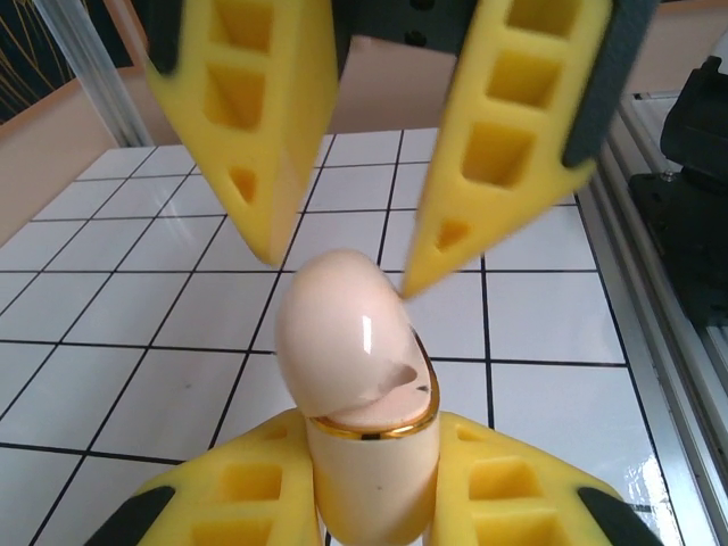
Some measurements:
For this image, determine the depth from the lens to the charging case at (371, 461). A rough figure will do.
6 cm.
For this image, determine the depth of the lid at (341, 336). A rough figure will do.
6 cm.
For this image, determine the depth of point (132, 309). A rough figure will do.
45 cm.
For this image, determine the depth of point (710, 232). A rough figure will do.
37 cm.
